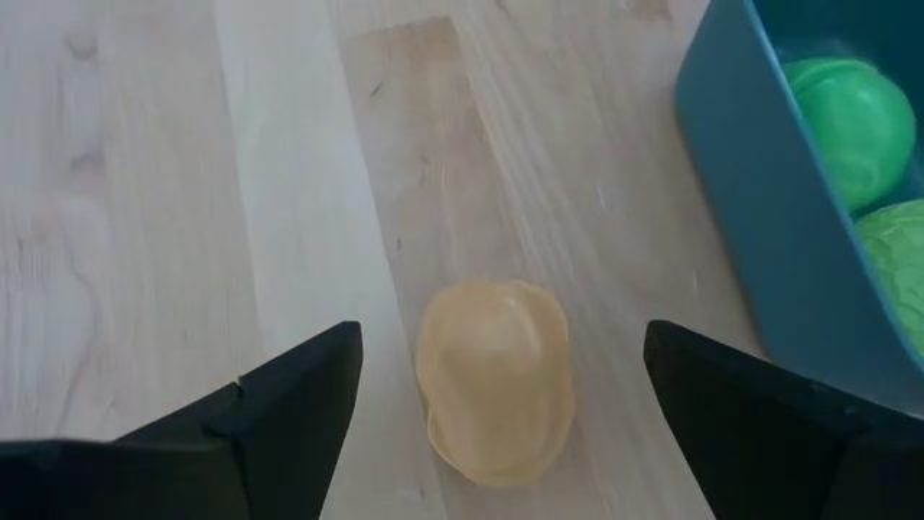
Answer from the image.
Is the target, the container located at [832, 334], left or right of where the fingers are? Right.
How far off is the green fruit located at [858, 113] from the hand's fingertips? 12 cm.
